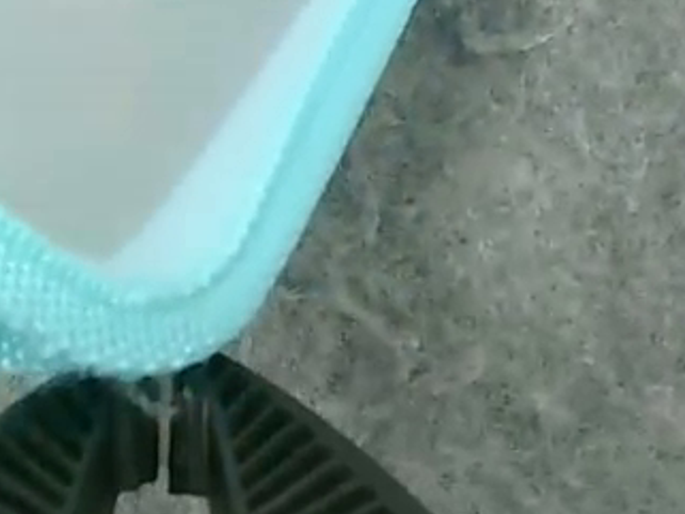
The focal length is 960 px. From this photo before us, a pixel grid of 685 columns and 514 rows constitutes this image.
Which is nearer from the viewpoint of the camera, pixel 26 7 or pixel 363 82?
pixel 363 82

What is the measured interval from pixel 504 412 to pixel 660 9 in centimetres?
10.0

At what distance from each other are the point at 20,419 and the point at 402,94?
0.14m

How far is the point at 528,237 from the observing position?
0.23 metres

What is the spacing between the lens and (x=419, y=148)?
219mm

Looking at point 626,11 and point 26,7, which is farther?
point 626,11

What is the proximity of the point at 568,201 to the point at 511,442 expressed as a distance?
56 millimetres

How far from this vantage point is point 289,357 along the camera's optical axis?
0.700 feet

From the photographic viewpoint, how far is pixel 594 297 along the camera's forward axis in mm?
228

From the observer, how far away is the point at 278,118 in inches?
5.21

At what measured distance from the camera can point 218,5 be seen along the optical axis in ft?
0.60

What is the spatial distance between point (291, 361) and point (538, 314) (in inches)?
2.28

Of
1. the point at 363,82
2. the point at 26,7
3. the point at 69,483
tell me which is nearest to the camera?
the point at 69,483

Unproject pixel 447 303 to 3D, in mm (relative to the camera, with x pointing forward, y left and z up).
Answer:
(221, -23, -10)

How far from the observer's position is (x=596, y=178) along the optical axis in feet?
0.75

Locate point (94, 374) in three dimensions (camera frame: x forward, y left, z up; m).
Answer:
(0.109, 0.028, -0.014)

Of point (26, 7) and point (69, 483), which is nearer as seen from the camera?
point (69, 483)

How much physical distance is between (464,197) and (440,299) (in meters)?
0.02

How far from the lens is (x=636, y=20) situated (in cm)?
22.9

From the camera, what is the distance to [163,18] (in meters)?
0.18

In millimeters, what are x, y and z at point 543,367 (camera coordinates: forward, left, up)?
(226, -45, -25)

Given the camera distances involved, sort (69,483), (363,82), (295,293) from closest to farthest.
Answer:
(69,483) → (363,82) → (295,293)
